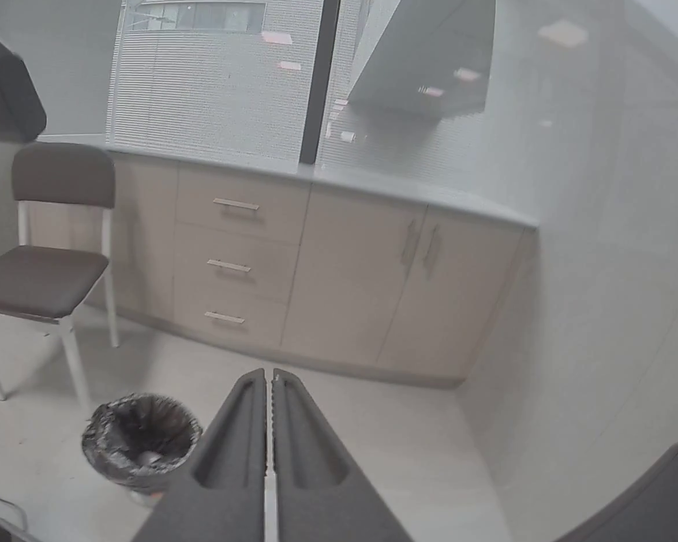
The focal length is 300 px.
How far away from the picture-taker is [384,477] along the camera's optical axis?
2.966 feet

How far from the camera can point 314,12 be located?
1037mm

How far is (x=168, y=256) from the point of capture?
3.221ft

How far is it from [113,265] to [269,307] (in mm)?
672

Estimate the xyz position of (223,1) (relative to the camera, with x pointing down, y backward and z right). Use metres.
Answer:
(-1.274, -0.984, -0.484)

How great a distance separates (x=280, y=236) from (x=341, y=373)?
2.203 ft

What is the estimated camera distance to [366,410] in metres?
1.152

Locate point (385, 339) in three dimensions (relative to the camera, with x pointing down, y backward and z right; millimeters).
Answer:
(255, -1147, 175)

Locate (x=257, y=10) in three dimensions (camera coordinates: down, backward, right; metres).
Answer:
(-1.192, -1.019, -0.315)

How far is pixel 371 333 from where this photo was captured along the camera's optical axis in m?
1.134

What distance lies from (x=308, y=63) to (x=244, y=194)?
0.753 metres

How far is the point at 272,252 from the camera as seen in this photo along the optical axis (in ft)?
3.232

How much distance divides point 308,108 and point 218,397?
1.223 m

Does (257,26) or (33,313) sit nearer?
(33,313)

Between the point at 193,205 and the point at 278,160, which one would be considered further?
the point at 278,160

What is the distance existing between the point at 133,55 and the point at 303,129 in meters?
1.062

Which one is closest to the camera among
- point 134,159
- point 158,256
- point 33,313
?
point 33,313

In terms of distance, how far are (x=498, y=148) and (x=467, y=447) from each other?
120.0 cm

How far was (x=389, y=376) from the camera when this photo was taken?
1309 millimetres

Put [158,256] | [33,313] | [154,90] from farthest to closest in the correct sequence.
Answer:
[154,90] > [158,256] > [33,313]

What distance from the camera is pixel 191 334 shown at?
1.209m

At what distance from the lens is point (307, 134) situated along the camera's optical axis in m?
1.223

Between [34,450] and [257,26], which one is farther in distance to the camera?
[257,26]
